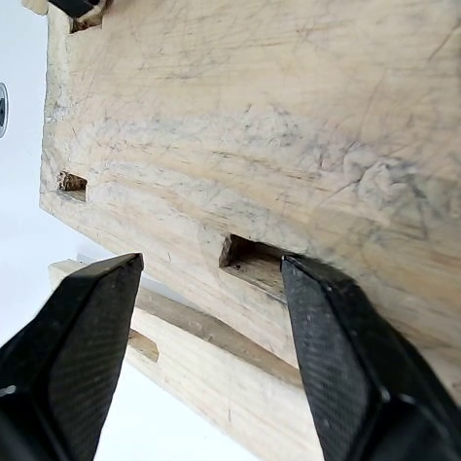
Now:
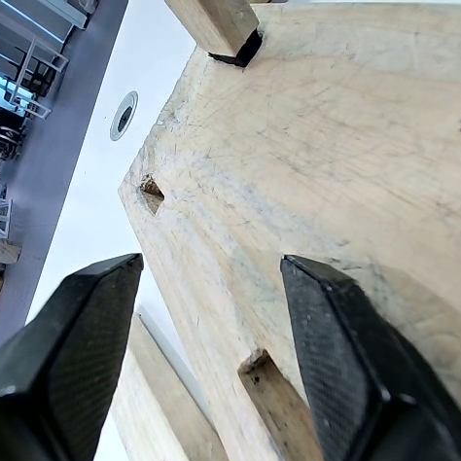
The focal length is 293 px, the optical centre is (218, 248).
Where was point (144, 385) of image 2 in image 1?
hidden
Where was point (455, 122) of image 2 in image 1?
out of view
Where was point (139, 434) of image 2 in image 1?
hidden
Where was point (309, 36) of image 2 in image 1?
out of view
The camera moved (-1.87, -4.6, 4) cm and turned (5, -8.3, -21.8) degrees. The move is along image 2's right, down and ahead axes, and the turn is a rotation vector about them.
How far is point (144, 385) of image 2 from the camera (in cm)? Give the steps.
Match in image 1: hidden, so can't triangulate
Estimated depth ≈ 14.4 cm
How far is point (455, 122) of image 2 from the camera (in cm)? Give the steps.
Match in image 1: out of view, so can't triangulate
Estimated depth ≈ 8.1 cm
